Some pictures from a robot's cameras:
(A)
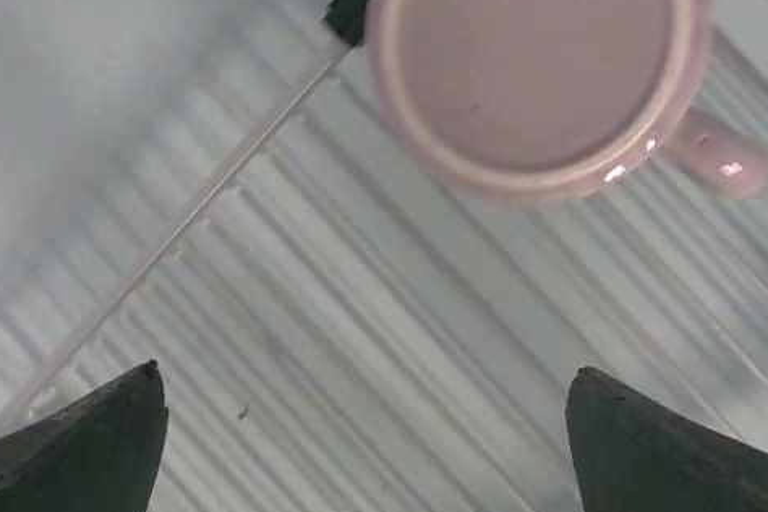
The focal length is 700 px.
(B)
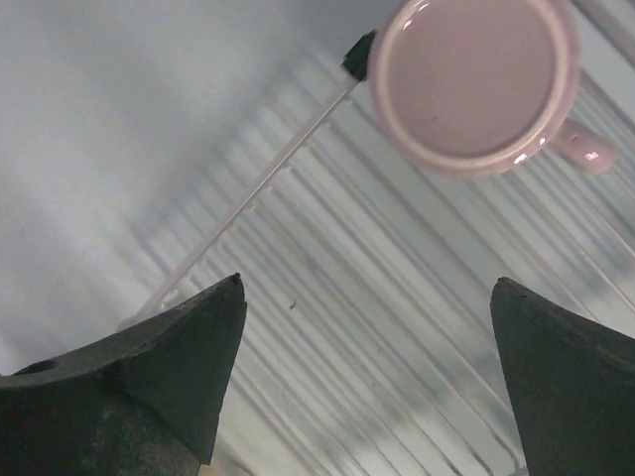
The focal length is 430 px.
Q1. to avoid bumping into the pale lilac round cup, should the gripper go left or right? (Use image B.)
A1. left

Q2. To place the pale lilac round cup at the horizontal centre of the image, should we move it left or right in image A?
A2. left

